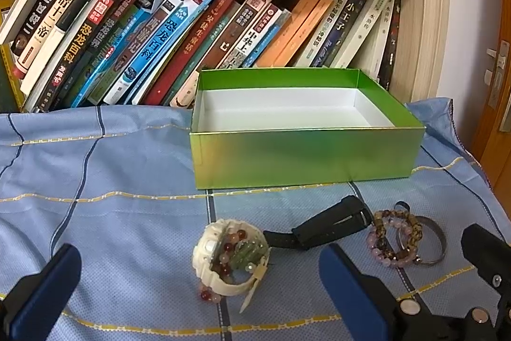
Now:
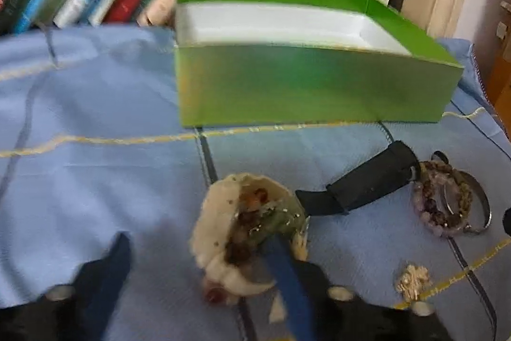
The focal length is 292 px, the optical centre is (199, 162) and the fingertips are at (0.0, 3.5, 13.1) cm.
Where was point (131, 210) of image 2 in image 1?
[158, 241]
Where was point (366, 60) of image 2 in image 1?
[341, 135]
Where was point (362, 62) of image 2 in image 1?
[338, 137]
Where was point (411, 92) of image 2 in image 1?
[375, 156]
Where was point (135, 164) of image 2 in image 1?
[162, 213]
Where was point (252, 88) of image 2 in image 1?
[245, 162]
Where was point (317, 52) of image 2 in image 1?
[300, 134]
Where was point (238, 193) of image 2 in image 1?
[222, 230]
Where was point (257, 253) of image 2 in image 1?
[233, 267]
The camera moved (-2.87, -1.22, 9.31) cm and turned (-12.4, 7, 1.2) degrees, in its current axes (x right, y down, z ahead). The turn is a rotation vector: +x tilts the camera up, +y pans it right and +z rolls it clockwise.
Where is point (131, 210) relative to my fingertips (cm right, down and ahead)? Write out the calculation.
Match in image 1: (158, 241)
Lens distortion: too large to triangulate
Depth by eye ≈ 17.8 cm
Right of the camera ≈ -4.3 cm
Down from the camera ≈ 3.0 cm
Offset = (right, down, depth) - fingertips = (-4.3, 3.0, 17.8) - (0.0, 3.5, 13.1) = (-4.3, -0.5, 4.7) cm
Would the fingertips close on that exact spot? no
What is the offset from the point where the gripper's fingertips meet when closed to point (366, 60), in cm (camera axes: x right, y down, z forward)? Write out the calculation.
Match in image 1: (341, 135)
Lens distortion: too large to triangulate
Depth by eye ≈ 18.4 cm
Right of the camera ≈ 12.7 cm
Down from the camera ≈ -7.7 cm
Offset = (right, down, depth) - fingertips = (12.7, -7.7, 18.4) - (0.0, 3.5, 13.1) = (12.7, -11.2, 5.3) cm
Would the fingertips close on that exact spot? no
